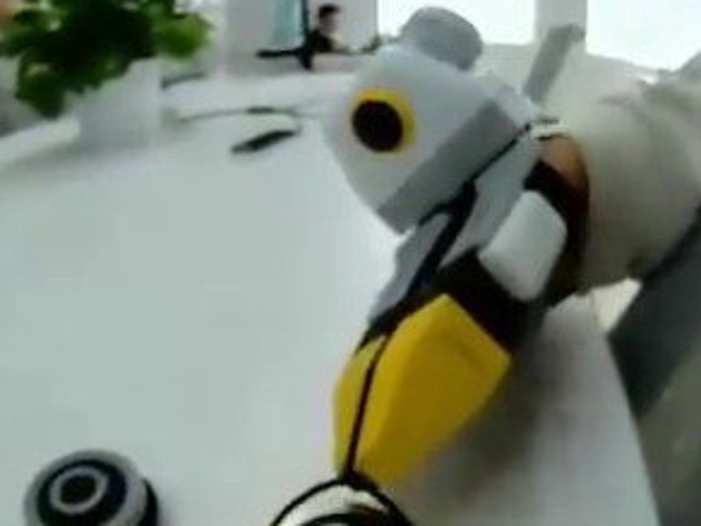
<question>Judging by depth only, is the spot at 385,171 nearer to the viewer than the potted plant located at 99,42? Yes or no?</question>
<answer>Yes.</answer>
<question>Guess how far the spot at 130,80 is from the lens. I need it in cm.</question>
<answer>68.4cm.</answer>
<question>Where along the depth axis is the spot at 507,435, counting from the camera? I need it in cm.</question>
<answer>17.9cm.</answer>
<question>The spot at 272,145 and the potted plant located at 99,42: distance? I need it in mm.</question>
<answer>303mm.</answer>
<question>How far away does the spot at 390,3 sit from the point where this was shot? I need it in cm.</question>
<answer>483.7cm.</answer>
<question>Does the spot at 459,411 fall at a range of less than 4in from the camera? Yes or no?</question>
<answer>No.</answer>
